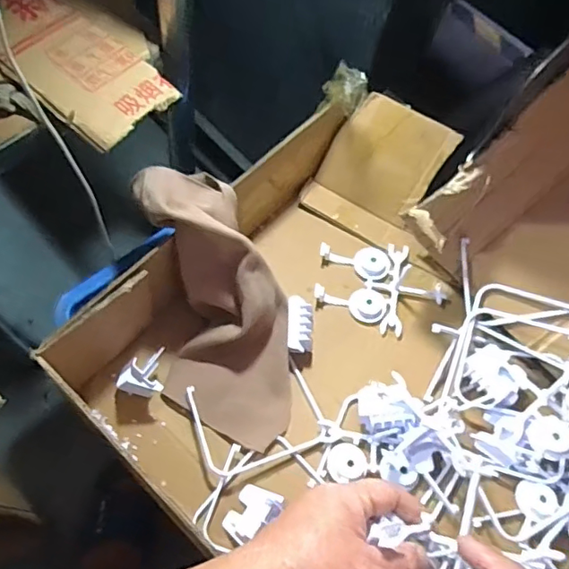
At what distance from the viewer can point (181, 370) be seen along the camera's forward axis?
0.581 m

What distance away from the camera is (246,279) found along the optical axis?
1.780 ft

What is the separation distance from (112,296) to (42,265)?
1.900 ft

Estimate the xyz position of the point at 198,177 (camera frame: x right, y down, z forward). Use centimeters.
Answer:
(-9.1, -11.1, 56.4)

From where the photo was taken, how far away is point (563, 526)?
21.77 inches

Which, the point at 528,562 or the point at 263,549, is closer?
the point at 263,549

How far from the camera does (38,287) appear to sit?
0.986m

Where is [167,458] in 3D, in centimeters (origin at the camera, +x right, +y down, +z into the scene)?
(-12.4, 18.3, 55.0)

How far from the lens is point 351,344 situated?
2.083ft

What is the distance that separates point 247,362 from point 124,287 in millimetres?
177

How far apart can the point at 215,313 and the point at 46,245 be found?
21.36 inches

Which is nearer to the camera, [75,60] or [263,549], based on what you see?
[263,549]

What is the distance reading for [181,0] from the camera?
0.541 meters

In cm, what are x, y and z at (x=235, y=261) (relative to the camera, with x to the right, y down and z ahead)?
(-5.0, -2.3, 53.5)

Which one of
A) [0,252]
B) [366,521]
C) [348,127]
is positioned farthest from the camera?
[0,252]

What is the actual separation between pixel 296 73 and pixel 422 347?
1.246ft

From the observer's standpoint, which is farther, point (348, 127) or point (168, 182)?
point (348, 127)

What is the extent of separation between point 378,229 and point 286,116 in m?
0.213

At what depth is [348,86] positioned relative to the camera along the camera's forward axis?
22.86 inches

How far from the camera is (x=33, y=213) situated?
91.8 centimetres

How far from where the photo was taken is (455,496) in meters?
0.573

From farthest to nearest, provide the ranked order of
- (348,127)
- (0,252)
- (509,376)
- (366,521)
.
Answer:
(0,252), (348,127), (509,376), (366,521)

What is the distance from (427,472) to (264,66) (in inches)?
21.53
